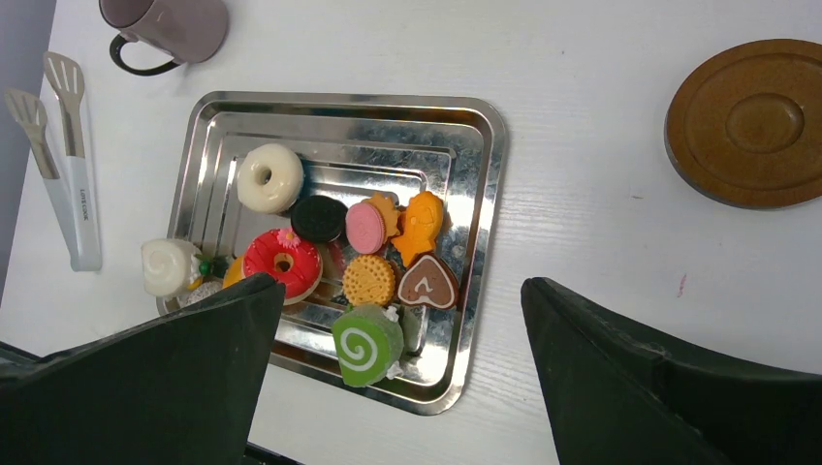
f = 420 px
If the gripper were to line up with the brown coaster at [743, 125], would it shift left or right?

right

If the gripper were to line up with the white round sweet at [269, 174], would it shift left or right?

left

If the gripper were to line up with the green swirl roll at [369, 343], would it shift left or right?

left

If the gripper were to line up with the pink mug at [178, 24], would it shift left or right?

left

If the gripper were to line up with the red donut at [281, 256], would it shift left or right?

left

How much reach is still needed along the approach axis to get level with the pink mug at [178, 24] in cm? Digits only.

34.3

